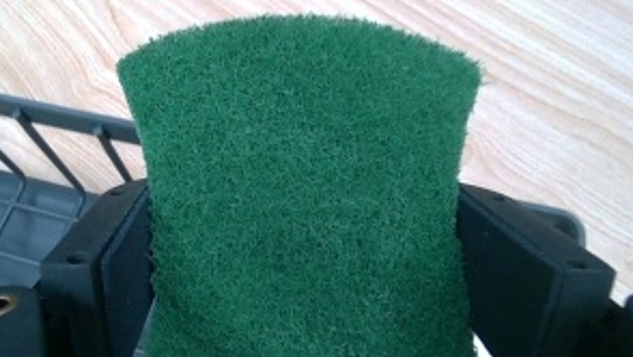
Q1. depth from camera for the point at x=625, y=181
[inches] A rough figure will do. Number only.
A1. 10

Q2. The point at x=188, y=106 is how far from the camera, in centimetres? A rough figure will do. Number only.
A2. 8

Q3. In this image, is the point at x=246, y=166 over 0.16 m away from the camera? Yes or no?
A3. No

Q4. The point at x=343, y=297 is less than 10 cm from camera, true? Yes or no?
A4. Yes

